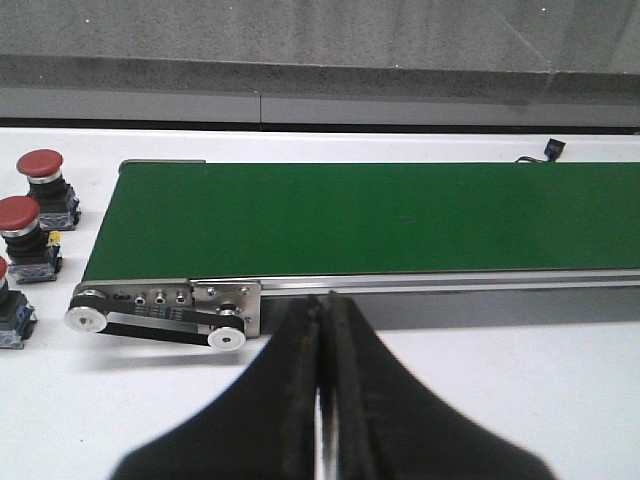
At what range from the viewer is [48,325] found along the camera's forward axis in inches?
15.83

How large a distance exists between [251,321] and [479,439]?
13.54 inches

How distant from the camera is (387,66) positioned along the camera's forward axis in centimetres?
60.7

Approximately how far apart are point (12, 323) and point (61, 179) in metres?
0.149

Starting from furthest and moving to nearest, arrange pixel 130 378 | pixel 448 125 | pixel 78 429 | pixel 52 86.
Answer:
pixel 448 125 > pixel 52 86 > pixel 130 378 > pixel 78 429

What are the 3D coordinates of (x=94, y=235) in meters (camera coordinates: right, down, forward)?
(-0.222, 0.017, 0.485)

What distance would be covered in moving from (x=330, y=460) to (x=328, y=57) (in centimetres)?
58.3

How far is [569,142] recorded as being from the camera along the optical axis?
2.251 ft

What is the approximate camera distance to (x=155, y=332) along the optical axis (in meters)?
0.364

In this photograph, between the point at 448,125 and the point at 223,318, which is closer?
the point at 223,318

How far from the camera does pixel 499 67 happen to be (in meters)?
0.626

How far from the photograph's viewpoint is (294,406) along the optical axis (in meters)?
0.071

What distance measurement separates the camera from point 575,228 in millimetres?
433

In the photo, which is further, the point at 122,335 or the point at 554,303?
the point at 554,303

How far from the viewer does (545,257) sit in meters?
0.404

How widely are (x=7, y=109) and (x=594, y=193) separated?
0.670 meters

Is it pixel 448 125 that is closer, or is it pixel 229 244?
pixel 229 244

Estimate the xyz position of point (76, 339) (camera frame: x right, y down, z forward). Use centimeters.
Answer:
(-19.5, 9.7, 39.4)

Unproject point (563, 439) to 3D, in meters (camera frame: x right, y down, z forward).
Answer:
(0.177, 0.162, 0.361)

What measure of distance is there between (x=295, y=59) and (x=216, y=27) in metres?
0.136

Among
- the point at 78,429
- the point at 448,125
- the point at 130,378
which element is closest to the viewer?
the point at 78,429

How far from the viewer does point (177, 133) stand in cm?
63.3

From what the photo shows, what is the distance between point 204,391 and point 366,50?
18.29 inches
